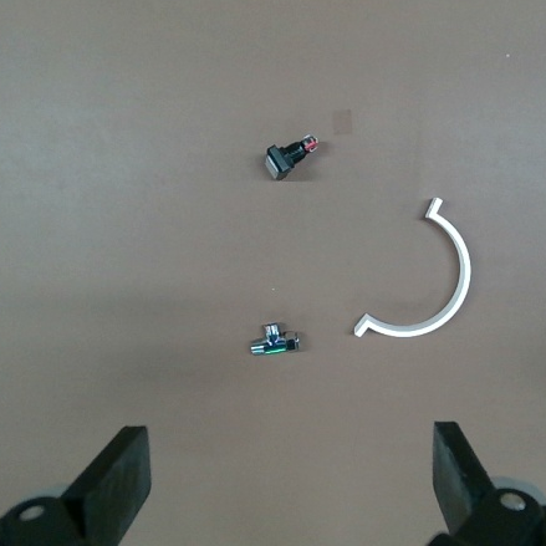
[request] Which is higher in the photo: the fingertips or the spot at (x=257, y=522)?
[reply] the fingertips
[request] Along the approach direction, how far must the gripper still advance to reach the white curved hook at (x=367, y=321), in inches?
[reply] 17.0
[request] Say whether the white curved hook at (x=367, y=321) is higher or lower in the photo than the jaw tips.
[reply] higher
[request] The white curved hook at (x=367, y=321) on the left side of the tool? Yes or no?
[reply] no
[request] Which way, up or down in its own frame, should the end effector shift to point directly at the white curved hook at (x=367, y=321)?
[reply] down
